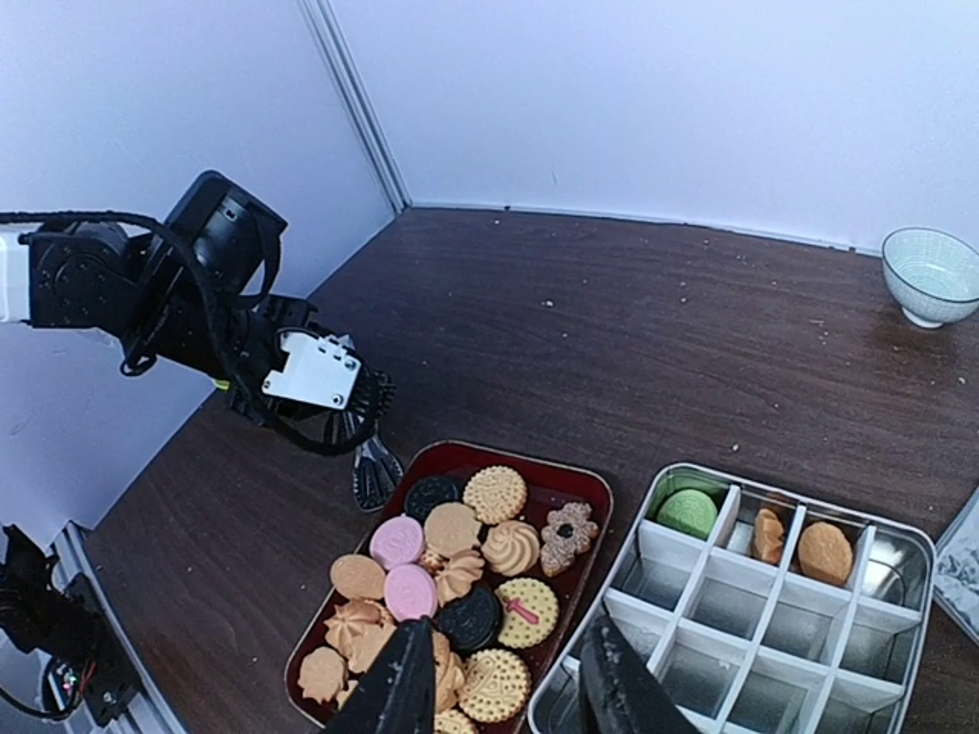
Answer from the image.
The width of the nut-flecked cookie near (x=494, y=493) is 4cm.
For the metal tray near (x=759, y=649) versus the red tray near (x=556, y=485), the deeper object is the red tray.
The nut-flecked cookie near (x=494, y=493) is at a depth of 37cm.
